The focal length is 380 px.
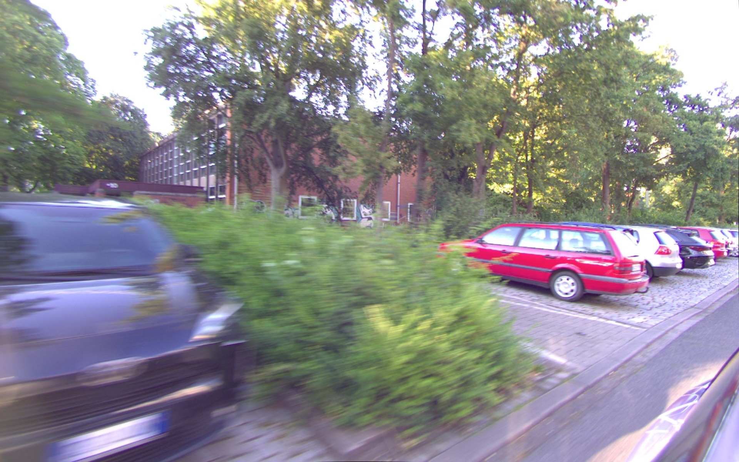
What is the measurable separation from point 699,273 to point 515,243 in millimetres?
8332

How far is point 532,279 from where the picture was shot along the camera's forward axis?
793 cm

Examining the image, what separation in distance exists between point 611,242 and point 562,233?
900mm

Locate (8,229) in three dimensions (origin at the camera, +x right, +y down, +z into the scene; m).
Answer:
(-2.90, 0.02, 3.11)

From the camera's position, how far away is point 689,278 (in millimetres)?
10836

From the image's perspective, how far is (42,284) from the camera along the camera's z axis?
209 cm

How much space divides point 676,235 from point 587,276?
19.2ft

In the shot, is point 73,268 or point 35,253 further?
point 35,253

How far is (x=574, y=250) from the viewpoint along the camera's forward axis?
7.32 m

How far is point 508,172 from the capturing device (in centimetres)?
1372

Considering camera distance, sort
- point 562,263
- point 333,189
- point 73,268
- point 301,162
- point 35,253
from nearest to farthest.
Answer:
point 73,268
point 35,253
point 562,263
point 301,162
point 333,189

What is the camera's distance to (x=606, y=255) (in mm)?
6963

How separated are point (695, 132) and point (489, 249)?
60.7 ft

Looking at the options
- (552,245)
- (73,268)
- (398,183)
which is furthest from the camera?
(398,183)

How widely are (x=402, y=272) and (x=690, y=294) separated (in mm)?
8213

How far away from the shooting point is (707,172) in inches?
813

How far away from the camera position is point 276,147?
1879 cm

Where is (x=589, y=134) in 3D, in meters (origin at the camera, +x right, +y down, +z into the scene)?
(8.86, -3.49, 15.05)

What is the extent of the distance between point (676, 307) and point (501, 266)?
3.22m

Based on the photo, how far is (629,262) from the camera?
685cm

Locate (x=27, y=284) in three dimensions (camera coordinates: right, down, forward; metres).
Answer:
(-1.90, 0.31, 2.15)

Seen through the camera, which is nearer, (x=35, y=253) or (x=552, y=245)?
(x=35, y=253)

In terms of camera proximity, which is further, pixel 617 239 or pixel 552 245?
pixel 552 245
